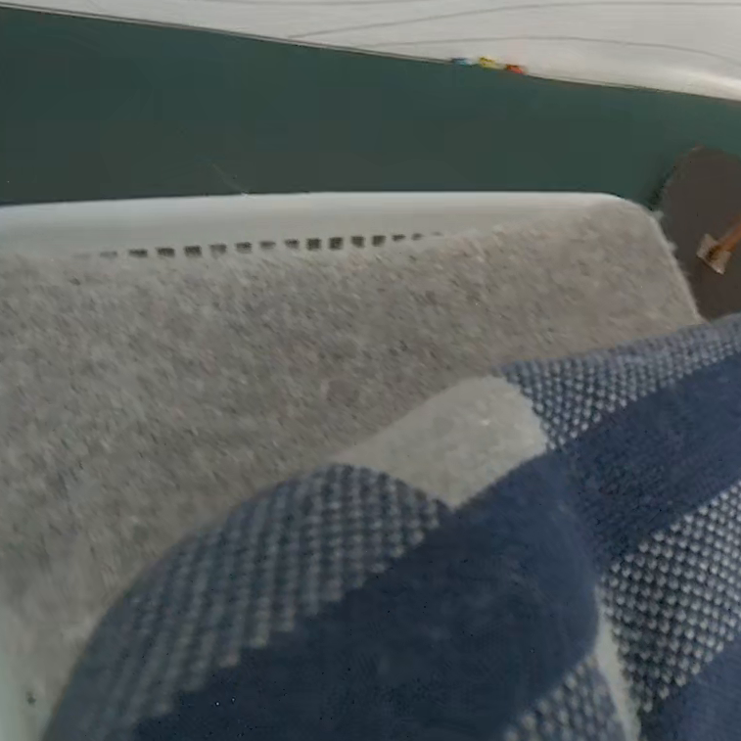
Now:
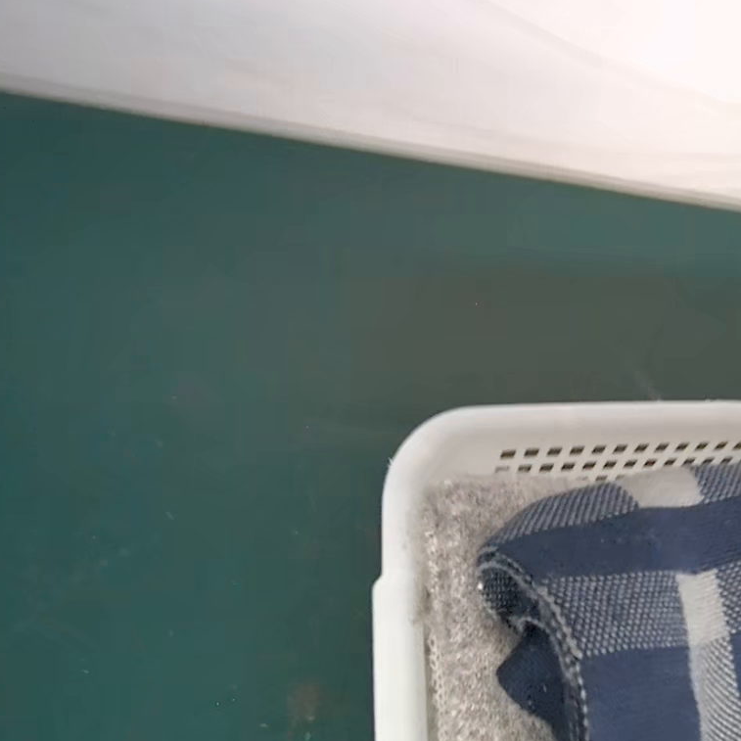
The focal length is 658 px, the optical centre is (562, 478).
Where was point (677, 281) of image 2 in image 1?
[338, 130]
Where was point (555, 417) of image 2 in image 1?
[119, 214]
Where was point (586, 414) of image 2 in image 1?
[157, 209]
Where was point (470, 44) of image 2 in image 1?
out of view
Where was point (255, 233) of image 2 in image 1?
out of view
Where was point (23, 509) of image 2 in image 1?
out of view
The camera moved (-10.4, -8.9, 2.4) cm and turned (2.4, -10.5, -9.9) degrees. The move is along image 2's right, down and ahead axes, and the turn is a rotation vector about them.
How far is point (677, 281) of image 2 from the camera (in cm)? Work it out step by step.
Same point in image 1: (338, 130)
Lens distortion: small, but non-square pixels can throw off triangulation
Estimated depth ≈ 43.2 cm
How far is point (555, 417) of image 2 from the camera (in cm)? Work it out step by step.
Same point in image 1: (119, 214)
Lens distortion: small, but non-square pixels can throw off triangulation
Estimated depth ≈ 27.7 cm
